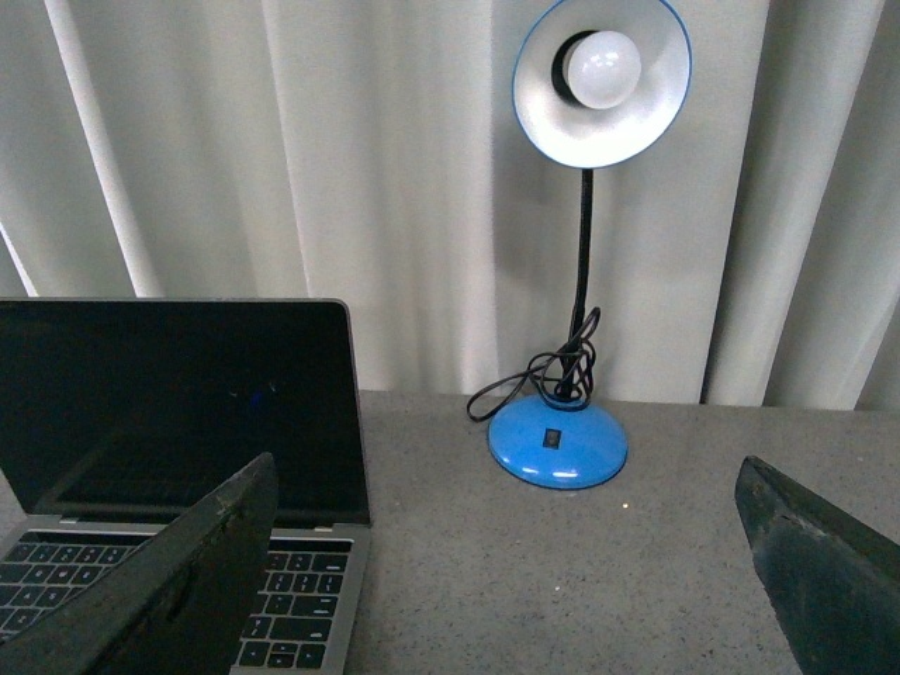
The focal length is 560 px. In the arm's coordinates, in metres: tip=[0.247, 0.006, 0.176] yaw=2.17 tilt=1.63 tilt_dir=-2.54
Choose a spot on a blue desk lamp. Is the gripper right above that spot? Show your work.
Blue desk lamp: pixel (584, 253)
Spot straight below the gripper: below the picture
Error right in the picture ≈ 0.109 m
Error up in the picture ≈ 0.413 m
Picture right, in the arm's axes = (cos(yaw), sin(yaw)) = (cos(2.17), sin(2.17)) = (-0.564, 0.826)
Picture up, in the arm's axes = (-sin(yaw), cos(yaw)) = (-0.826, -0.564)
Move = error right × picture right + error up × picture up = 0.109 × (-0.564, 0.826) + 0.413 × (-0.826, -0.564) = (-0.403, -0.143) m
Target = tip + move = (0.247, 0.006) + (-0.403, -0.143) = (-0.156, -0.137) m
Distance to move = √((-0.403)² + (-0.143)²) = 0.428 m
Lined up (within 0.02 m)? 0.428 ≥ 0.02, so no
